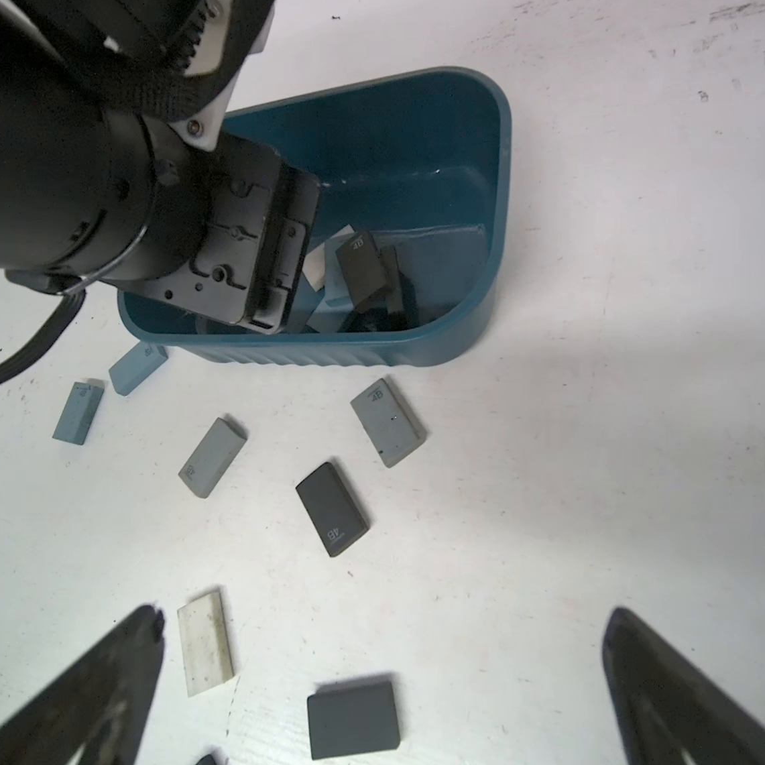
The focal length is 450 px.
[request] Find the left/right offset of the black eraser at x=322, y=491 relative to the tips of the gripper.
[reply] The left-right offset of the black eraser at x=322, y=491 with respect to the end effector is 3.1 centimeters left.
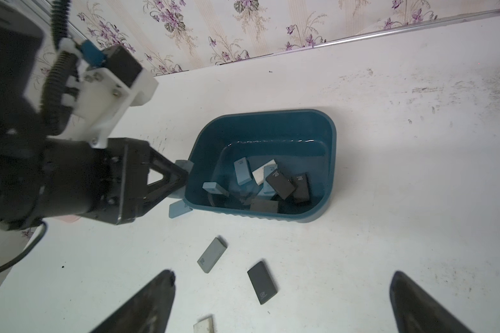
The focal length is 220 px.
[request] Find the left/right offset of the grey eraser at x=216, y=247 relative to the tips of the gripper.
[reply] The left-right offset of the grey eraser at x=216, y=247 with respect to the end effector is 9.9 centimeters left.
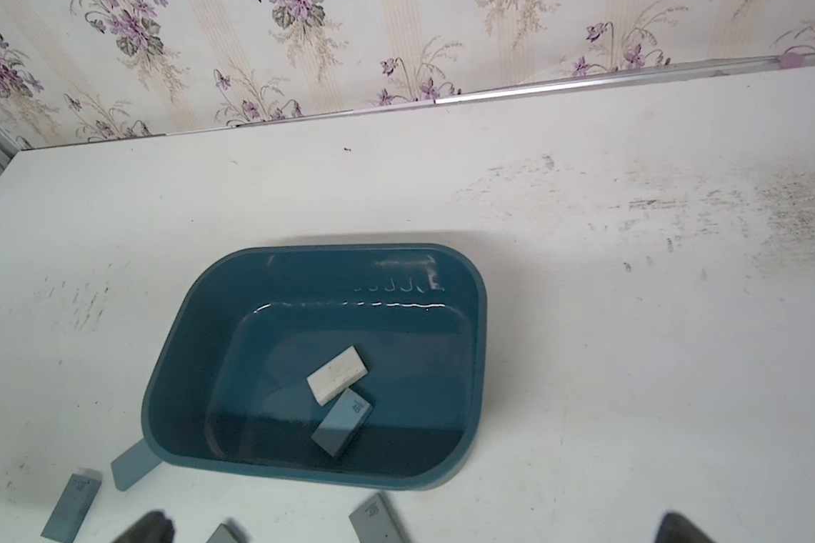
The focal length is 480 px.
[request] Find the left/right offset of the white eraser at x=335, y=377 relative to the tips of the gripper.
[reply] The left-right offset of the white eraser at x=335, y=377 with respect to the end effector is 5.7 centimeters left.
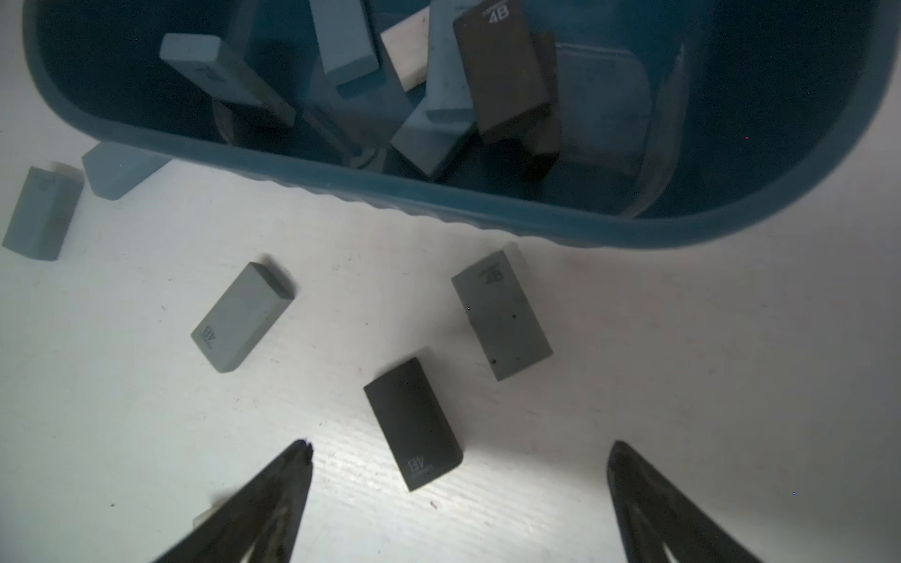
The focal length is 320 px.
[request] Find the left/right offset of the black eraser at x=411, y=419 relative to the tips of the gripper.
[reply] The left-right offset of the black eraser at x=411, y=419 with respect to the end effector is 1.8 centimeters left.
